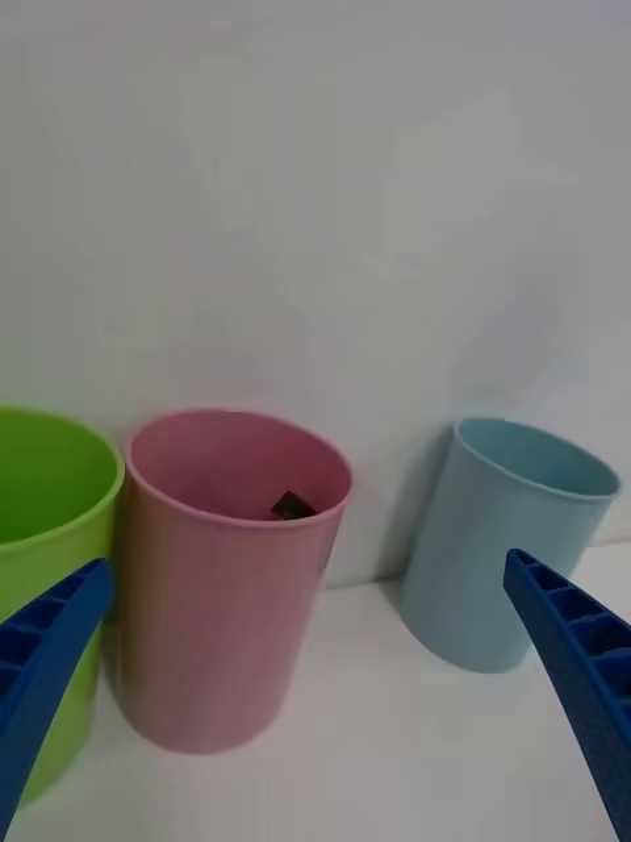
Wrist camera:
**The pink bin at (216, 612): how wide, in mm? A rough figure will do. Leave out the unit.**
138

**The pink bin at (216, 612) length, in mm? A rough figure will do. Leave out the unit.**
264

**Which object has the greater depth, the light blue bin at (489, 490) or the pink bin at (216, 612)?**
light blue bin

